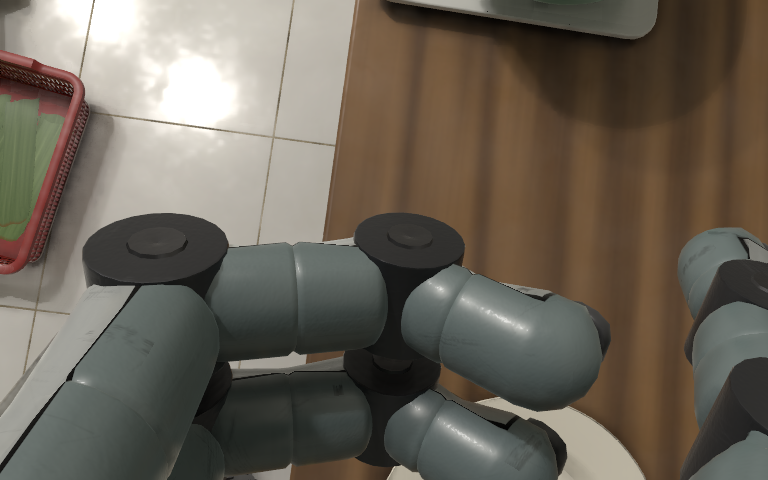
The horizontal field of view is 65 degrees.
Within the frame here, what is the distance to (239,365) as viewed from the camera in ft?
3.821

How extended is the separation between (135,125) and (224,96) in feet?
0.608

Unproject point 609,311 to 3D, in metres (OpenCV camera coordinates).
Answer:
(0.167, 0.053, 0.445)

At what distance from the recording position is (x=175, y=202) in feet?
3.904

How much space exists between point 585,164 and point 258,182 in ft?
2.798

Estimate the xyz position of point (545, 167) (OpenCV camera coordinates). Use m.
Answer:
(0.122, -0.055, 0.453)

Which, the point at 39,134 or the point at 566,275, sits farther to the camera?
the point at 39,134

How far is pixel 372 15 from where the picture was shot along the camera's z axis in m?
0.458

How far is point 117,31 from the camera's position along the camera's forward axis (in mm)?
1219

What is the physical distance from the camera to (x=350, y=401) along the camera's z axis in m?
0.091

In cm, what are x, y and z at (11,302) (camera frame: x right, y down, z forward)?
(-71.6, 12.0, 115.2)

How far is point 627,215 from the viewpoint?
1.486ft

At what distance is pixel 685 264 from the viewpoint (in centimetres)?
12.6

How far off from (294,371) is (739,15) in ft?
1.717

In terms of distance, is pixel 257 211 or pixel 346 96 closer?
pixel 346 96

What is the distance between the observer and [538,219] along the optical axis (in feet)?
1.472

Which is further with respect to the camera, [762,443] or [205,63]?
[205,63]

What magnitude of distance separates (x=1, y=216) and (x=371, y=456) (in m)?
1.298

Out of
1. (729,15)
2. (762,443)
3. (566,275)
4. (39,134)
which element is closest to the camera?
(762,443)

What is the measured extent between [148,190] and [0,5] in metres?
0.486

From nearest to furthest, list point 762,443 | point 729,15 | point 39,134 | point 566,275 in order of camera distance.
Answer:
point 762,443
point 566,275
point 729,15
point 39,134

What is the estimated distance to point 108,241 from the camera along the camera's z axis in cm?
7.6
